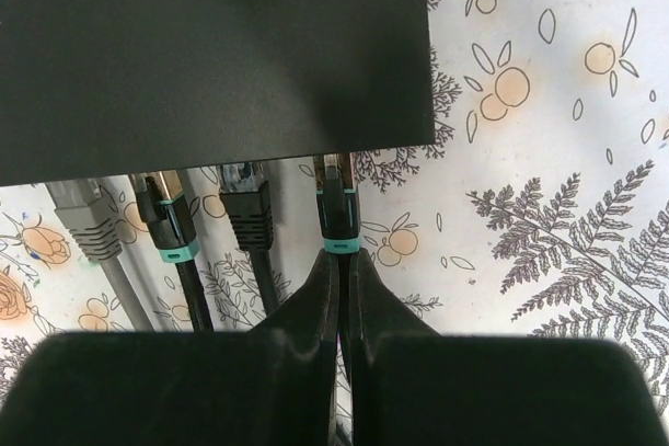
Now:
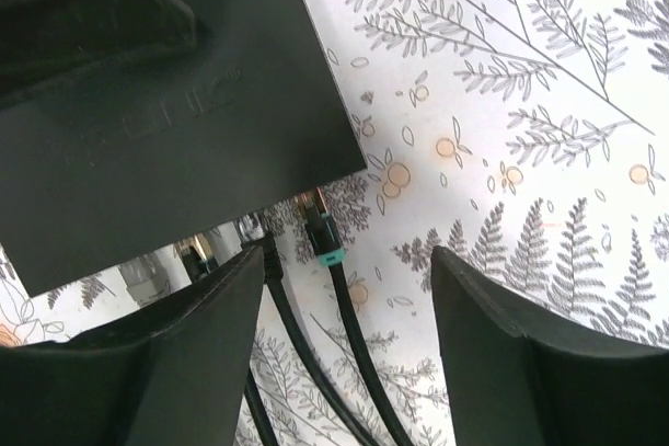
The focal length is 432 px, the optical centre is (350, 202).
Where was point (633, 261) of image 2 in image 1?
out of view
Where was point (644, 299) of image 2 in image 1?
out of view
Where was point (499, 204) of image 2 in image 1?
[647, 163]
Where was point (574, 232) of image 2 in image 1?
out of view
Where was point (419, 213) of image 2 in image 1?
[525, 151]
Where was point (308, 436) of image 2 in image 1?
hidden
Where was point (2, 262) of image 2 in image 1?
out of view
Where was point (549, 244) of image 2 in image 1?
out of view
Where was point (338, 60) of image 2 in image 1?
out of view
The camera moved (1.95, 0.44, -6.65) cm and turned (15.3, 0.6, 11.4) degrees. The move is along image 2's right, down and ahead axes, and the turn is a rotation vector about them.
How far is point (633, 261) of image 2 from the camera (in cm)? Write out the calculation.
Match in image 1: out of view, so can't triangulate
Depth by eye ≈ 19.8 cm
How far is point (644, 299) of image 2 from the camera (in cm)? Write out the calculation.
Match in image 1: out of view, so can't triangulate
Depth by eye ≈ 20.1 cm
